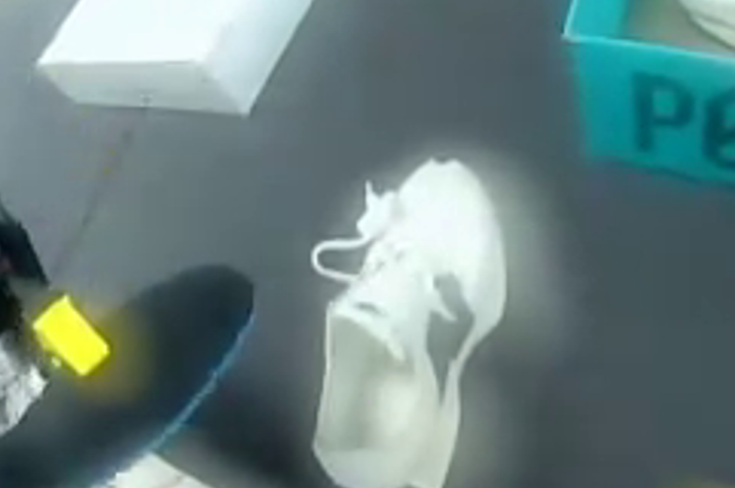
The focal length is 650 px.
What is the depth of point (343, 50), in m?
0.711
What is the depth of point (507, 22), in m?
0.656
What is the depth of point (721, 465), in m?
0.442
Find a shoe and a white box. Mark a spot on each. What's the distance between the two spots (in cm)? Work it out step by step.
Shoe: at (419, 306), depth ≈ 46.7 cm
White box: at (190, 16), depth ≈ 68.2 cm
Gap across the image ≈ 43.8 cm
Depth gap = 68.2 - 46.7 = 21.5 cm
Total distance = sqrt(gap across the image^2 + depth gap^2) = sqrt(43.8^2 + 21.5^2) = 48.8 cm
